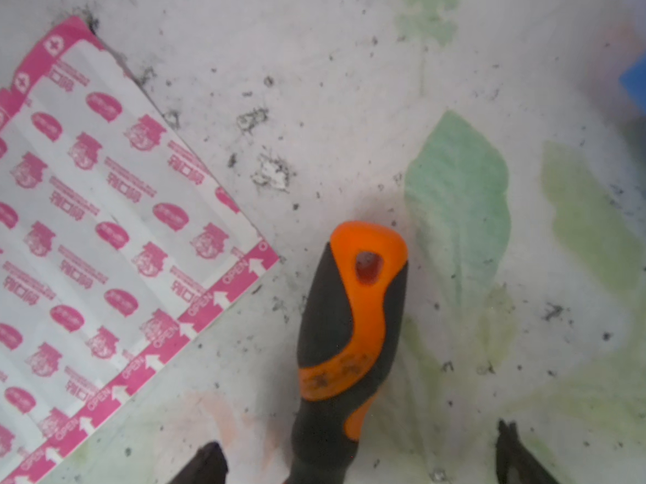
| gripper line-up move for the screwdriver (mm; use signs: + is right and down) | (-1, -36) |
| approach-axis distance from the gripper tips to the screwdriver (mm) | 11 |
